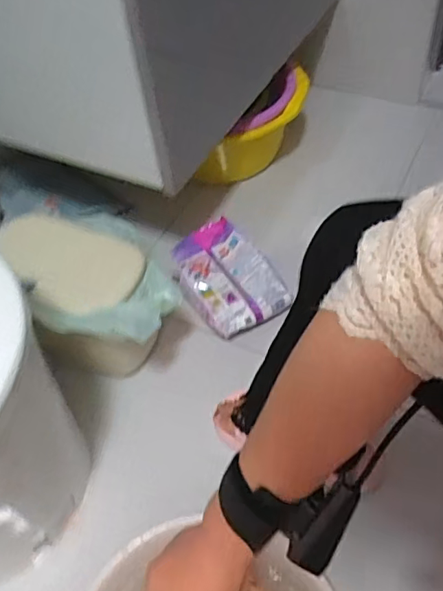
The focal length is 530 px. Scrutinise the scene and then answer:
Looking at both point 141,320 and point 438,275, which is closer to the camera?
point 438,275

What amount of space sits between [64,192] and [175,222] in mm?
281

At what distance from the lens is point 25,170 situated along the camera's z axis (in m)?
1.138

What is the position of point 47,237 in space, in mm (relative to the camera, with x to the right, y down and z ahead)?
(-260, -87, 800)

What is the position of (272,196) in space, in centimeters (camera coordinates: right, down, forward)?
(13.4, -26.1, 140.0)

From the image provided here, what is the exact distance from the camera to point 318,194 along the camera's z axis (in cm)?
143.4

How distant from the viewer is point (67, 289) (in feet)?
2.493

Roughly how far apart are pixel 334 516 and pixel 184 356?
1.848 feet

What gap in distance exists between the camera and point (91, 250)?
31.29 inches

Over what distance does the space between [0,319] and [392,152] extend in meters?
1.145

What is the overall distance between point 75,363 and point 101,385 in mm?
59

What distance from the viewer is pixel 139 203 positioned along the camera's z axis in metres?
1.263

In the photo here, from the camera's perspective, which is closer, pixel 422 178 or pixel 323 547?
pixel 323 547

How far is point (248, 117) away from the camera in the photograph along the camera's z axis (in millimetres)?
1071

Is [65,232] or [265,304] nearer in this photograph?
[65,232]

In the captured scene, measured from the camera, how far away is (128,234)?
1151mm

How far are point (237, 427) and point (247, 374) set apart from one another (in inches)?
6.73

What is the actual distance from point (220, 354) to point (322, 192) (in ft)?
2.255

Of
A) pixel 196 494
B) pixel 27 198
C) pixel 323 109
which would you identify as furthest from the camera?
pixel 323 109

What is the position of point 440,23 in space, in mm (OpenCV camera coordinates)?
(672, -834, 1602)

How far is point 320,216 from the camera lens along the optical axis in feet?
4.875

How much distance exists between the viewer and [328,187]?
1431mm

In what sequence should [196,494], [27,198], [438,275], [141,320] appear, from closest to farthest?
[438,275]
[141,320]
[196,494]
[27,198]
